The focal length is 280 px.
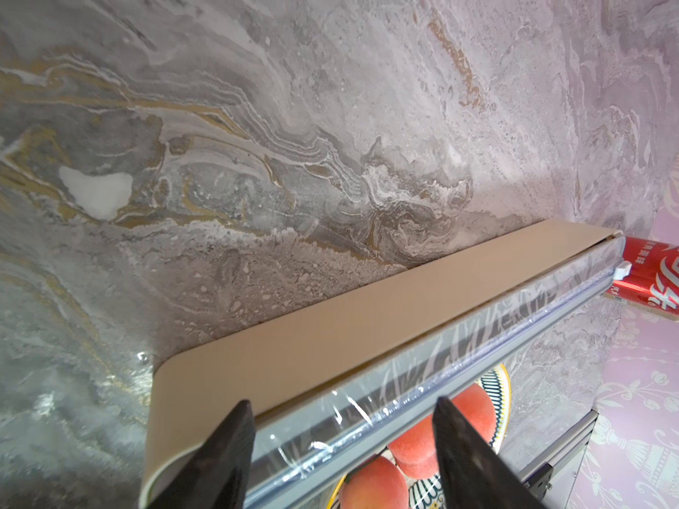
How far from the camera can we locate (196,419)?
0.105 metres

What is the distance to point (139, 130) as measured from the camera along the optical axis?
11.1cm

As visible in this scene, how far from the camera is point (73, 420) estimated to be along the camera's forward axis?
0.125m

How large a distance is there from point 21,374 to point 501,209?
30.4 centimetres

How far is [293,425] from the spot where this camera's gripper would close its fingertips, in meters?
0.023

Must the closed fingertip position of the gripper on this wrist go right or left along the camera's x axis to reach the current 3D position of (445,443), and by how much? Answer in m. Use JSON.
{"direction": "right", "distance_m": 0.029}

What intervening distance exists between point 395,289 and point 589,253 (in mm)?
158

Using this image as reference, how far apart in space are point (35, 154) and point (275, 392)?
0.378 feet

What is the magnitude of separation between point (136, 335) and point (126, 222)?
0.156 feet

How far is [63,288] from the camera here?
0.368ft

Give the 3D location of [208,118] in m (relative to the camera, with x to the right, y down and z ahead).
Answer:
(-0.055, -0.054, 0.121)

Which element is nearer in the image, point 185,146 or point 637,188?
point 185,146

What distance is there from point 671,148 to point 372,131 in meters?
0.572

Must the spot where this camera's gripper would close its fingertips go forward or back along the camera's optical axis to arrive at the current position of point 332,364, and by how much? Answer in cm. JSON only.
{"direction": "forward", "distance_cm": 3.0}

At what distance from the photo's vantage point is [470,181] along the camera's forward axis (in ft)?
0.704

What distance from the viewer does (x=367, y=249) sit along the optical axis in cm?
18.2

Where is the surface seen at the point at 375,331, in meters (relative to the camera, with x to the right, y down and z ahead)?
(0.018, 0.036, 0.144)

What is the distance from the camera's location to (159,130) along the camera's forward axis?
4.49 inches

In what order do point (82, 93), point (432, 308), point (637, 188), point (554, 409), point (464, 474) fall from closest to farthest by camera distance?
point (464, 474)
point (82, 93)
point (432, 308)
point (637, 188)
point (554, 409)

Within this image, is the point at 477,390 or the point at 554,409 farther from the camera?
the point at 554,409

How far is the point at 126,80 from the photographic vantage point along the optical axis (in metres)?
0.105

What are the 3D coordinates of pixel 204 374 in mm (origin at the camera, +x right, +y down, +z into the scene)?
(-58, 48, 125)

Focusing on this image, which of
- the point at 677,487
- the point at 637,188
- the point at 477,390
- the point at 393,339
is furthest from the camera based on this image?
the point at 677,487

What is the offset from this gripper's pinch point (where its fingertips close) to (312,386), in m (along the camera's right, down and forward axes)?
(-0.013, 0.000, 0.019)

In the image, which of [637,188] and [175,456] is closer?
[175,456]

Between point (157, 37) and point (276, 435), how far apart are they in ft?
0.469

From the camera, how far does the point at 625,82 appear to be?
0.984 ft
